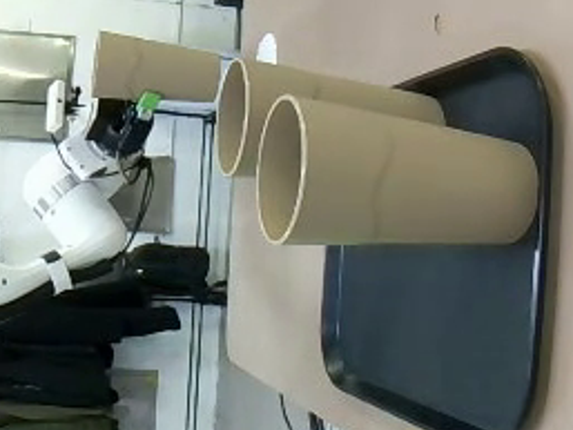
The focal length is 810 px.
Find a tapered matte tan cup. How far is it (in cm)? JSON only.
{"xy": [348, 174], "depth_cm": 42.0}
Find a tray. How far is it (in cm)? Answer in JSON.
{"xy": [429, 326], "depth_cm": 60.3}
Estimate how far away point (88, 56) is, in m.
4.077
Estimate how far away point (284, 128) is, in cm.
48.0
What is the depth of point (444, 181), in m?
0.440
